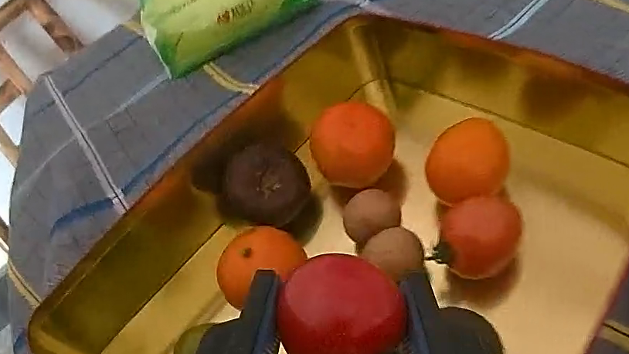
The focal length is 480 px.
Suppose the robot's fingers can barely span the orange-red tomato at (x=481, y=237). Would they span the green tissue pack? Answer: No
Were both items moved onto the same ray from the camera without changing their distances, which would be the occluder, the green tissue pack or the orange-red tomato at (x=481, y=237)? Answer: The orange-red tomato
Should I tell someone to clear more table space for the orange-red tomato at (x=481, y=237) than for the green tissue pack? Answer: No
If this photo were mirrored by mistake, on which side of the red tomato at (x=341, y=314) would the green tissue pack appear, right or left? Answer: Right
After a horizontal flip of the picture, would the green tissue pack sit further to the right or left than the orange-red tomato at (x=481, y=237)? Answer: Right
If pixels are streamed from the bottom row upward, does the orange-red tomato at (x=481, y=237) arrive before the green tissue pack? Answer: Yes
